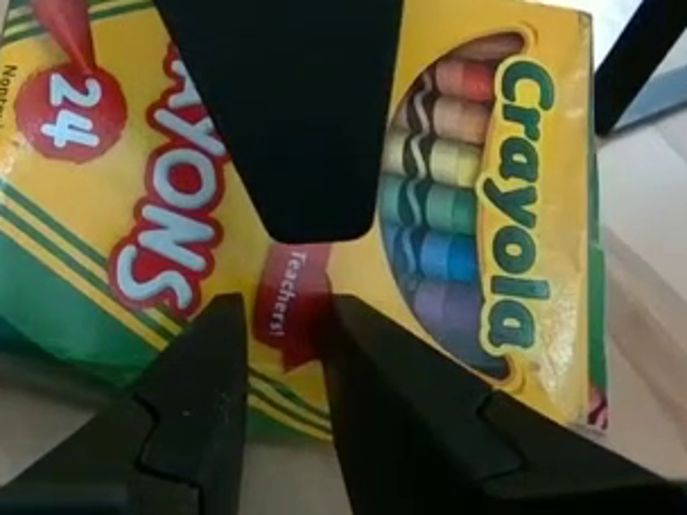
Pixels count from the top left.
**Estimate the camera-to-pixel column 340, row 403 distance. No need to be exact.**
101 millimetres

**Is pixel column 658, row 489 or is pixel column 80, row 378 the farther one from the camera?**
pixel column 80, row 378

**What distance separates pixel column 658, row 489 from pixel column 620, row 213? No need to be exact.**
147 millimetres

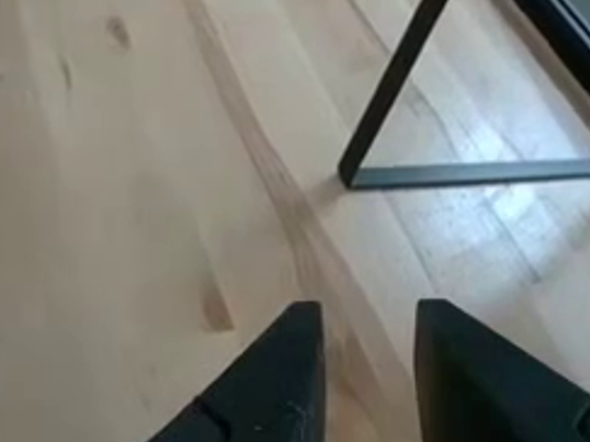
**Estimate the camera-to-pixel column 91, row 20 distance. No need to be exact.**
342 millimetres

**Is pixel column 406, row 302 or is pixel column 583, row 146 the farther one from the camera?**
pixel column 583, row 146

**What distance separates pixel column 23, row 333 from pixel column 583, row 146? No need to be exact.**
312 millimetres

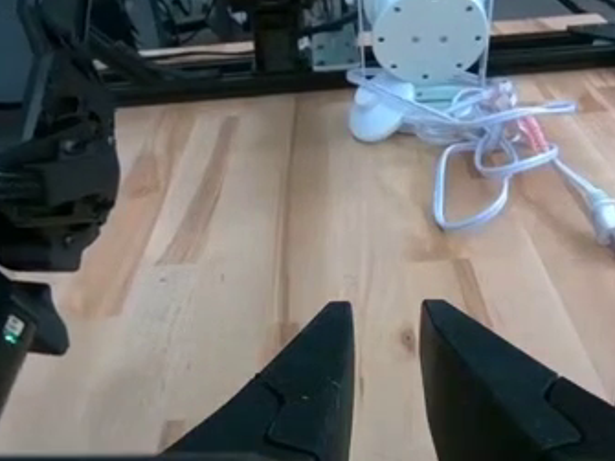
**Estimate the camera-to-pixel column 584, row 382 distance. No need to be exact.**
294 millimetres

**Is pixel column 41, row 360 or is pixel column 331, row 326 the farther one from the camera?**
pixel column 41, row 360

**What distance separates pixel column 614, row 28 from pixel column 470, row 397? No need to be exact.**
696 millimetres

